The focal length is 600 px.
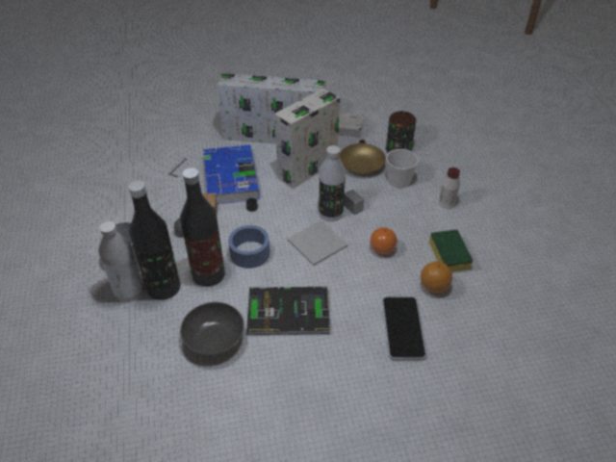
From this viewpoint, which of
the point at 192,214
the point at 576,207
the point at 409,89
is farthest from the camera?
the point at 409,89

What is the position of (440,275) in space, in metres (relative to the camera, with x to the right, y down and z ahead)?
(0.286, 0.097, 1.288)

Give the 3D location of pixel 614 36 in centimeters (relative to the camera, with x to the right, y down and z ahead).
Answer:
(111.6, -71.0, 217.1)

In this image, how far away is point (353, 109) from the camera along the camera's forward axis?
1.839m

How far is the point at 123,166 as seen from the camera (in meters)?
1.641

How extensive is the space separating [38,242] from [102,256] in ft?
1.067

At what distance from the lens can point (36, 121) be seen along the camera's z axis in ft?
5.872

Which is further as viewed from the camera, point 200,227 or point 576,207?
point 576,207

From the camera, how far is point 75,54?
2.072 metres

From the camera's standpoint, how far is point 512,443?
1087mm

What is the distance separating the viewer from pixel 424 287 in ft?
4.319

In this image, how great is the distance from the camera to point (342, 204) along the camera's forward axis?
4.813 feet

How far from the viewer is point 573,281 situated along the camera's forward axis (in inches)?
53.37

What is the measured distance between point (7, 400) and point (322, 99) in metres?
0.967

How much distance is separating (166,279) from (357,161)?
650mm

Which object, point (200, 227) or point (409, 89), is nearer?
point (200, 227)

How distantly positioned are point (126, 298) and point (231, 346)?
0.282 metres
